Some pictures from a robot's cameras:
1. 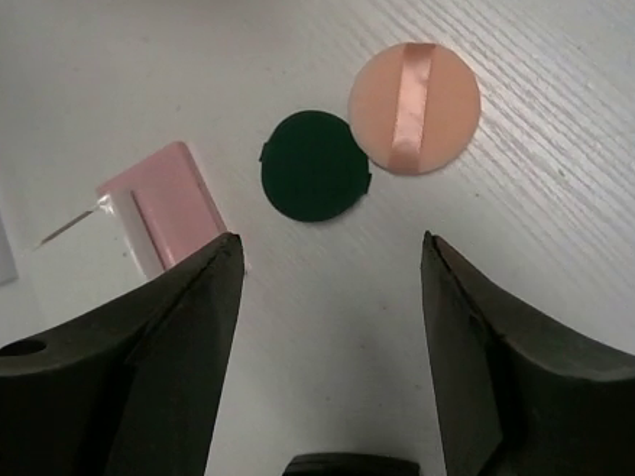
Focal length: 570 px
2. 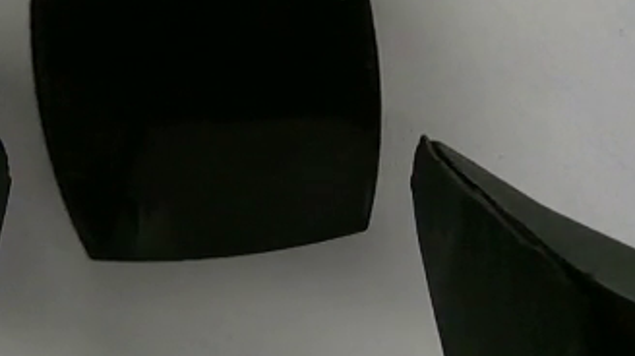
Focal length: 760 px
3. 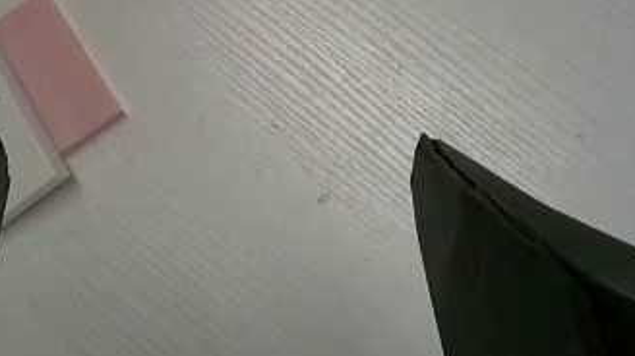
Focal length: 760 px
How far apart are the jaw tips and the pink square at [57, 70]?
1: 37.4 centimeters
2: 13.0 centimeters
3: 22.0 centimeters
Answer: 3
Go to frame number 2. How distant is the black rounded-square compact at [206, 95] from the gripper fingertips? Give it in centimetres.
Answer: 1.2 centimeters
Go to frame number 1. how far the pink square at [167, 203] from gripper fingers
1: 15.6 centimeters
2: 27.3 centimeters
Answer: 1
